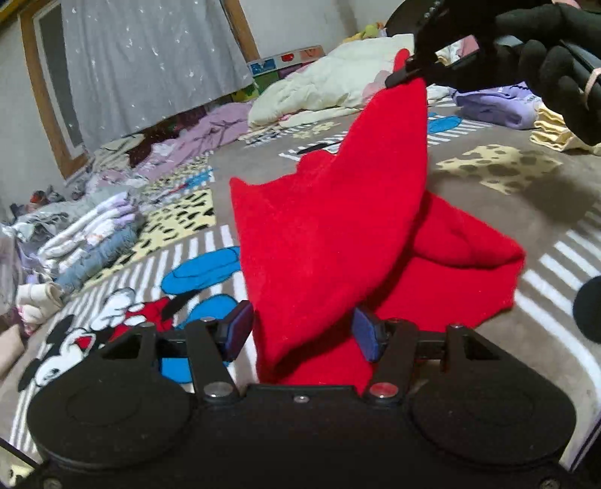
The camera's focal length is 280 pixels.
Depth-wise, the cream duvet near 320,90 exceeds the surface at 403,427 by 0.840m.
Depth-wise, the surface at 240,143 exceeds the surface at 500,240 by 0.923m.
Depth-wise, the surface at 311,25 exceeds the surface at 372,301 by 1.315m.
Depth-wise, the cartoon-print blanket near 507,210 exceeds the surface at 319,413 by 0.152m.
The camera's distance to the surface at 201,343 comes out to 0.082m.
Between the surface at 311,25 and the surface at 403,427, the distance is 2.090m.
